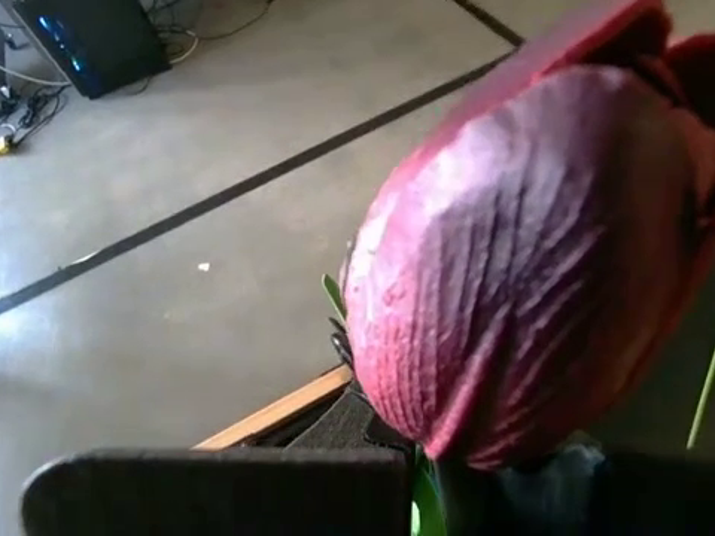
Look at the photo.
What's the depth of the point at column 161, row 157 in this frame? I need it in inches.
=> 85.8in
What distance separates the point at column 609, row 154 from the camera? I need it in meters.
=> 0.063m
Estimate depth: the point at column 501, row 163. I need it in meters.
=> 0.068m
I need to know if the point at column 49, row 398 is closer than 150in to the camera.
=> yep
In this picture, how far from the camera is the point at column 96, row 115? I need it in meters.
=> 2.455m
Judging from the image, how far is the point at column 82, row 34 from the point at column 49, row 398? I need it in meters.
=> 1.733m
